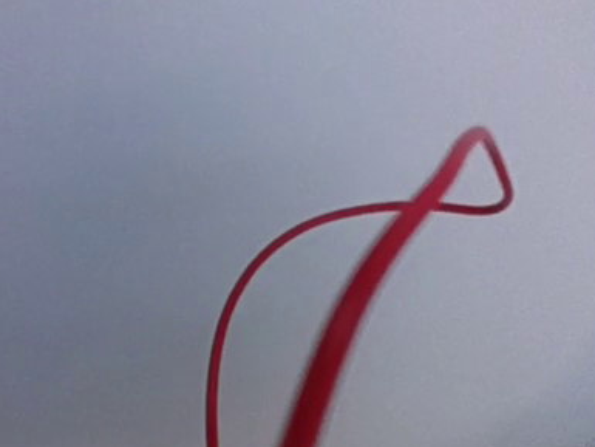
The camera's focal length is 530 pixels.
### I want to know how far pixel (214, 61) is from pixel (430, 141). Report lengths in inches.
7.0

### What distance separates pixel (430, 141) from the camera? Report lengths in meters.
0.406

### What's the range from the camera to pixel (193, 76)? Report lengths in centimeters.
35.0

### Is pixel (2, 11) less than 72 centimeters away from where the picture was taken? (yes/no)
yes

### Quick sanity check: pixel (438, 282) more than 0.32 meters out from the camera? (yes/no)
yes

